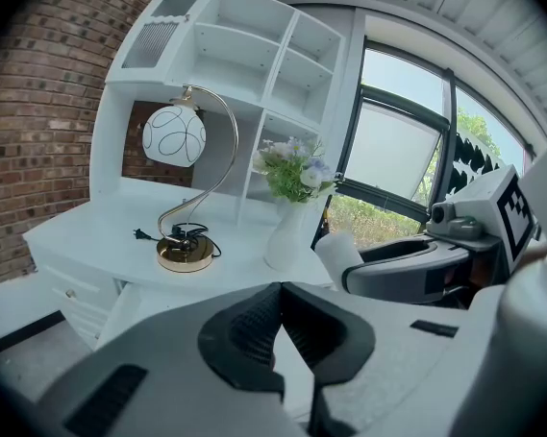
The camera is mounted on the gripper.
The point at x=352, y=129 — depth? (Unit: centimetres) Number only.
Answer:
93.3
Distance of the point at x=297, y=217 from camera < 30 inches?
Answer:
Yes
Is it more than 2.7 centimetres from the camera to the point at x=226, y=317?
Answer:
Yes
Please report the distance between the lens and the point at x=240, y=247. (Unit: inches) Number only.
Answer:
18.5
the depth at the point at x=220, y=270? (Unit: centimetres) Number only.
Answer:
34.3
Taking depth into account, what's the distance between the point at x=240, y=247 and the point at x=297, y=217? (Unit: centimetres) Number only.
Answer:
21.8
